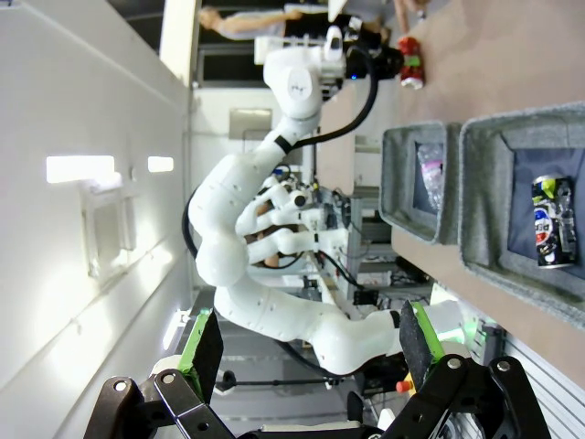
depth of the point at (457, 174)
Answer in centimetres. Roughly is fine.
52 centimetres
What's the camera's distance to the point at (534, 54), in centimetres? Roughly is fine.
34 centimetres
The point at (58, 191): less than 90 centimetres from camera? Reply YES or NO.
NO
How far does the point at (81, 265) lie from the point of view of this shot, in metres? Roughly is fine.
2.31 metres
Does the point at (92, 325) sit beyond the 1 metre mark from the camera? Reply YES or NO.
YES
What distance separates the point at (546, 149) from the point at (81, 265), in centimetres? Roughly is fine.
283 centimetres
